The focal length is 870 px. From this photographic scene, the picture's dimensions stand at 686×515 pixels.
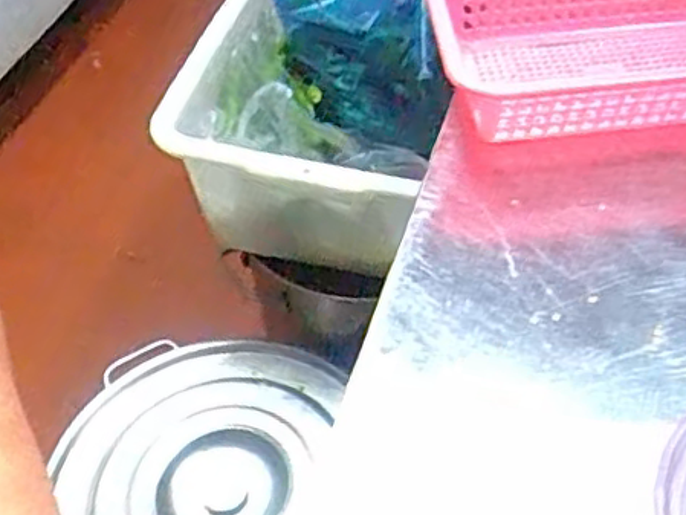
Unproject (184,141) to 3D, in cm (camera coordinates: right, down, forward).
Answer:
(-17.3, -12.7, 97.1)

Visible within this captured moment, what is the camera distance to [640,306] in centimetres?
47.1

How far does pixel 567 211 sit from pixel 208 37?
2.250 ft

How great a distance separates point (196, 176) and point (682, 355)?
2.379 ft

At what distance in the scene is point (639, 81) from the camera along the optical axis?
498 millimetres

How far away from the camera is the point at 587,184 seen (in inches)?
21.30

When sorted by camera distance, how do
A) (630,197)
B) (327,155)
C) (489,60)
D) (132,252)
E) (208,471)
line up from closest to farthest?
1. (630,197)
2. (489,60)
3. (327,155)
4. (208,471)
5. (132,252)

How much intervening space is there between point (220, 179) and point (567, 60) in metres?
0.54

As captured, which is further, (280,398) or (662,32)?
(280,398)

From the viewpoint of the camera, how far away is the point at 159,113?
1.03 m

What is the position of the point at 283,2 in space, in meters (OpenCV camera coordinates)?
(-0.068, -0.295, 1.017)

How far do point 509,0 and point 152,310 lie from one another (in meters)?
0.76

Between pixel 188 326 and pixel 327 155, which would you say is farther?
pixel 188 326

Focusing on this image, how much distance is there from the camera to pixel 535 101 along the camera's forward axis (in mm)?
518

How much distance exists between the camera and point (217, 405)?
116.6 cm

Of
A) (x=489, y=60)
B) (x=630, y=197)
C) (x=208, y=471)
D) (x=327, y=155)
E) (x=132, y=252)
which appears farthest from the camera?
(x=132, y=252)

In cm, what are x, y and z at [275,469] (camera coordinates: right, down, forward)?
(-8.1, 25.7, 106.4)

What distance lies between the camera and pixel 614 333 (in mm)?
461

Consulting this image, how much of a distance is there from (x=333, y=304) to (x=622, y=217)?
60.7 centimetres

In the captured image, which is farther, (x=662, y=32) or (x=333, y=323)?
(x=333, y=323)

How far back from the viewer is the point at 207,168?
1.04 metres

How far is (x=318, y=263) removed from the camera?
106.8 centimetres

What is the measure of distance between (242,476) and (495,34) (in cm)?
65.7
